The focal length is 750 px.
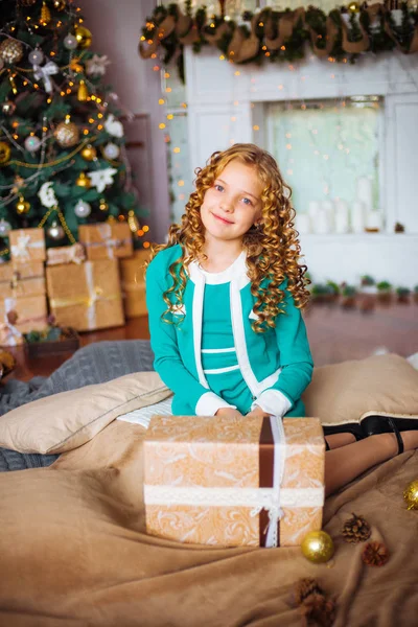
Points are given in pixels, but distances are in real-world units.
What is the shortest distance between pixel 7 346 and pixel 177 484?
2.96 metres

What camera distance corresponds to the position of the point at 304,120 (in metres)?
5.75

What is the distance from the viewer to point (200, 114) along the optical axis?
18.2 feet

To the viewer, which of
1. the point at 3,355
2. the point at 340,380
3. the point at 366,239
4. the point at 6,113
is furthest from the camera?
the point at 366,239

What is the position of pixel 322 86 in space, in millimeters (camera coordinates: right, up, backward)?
(804, 1612, -5348)

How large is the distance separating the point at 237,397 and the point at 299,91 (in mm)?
3757

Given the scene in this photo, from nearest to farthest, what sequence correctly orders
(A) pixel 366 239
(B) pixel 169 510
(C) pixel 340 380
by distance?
(B) pixel 169 510 → (C) pixel 340 380 → (A) pixel 366 239

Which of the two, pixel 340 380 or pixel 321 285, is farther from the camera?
pixel 321 285

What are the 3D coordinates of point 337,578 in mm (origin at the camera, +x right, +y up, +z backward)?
(286, -593, -1687)

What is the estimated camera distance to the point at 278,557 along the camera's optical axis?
1.70 metres

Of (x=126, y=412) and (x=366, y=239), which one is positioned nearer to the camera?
(x=126, y=412)

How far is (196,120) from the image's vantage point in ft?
18.3

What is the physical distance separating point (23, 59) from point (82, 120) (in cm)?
68

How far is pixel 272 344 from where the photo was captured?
2246 millimetres

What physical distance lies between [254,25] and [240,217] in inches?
130

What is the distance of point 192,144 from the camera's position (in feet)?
18.5

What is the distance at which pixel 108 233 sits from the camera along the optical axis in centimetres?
466

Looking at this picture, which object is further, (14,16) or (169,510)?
(14,16)

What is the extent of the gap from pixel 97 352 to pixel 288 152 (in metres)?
3.30

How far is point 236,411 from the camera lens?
206cm

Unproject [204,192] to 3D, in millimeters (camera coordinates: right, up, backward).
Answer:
(-14, 350, -2184)

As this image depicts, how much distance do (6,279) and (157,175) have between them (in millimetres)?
1744

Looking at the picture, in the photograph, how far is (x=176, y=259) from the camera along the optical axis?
7.34 feet
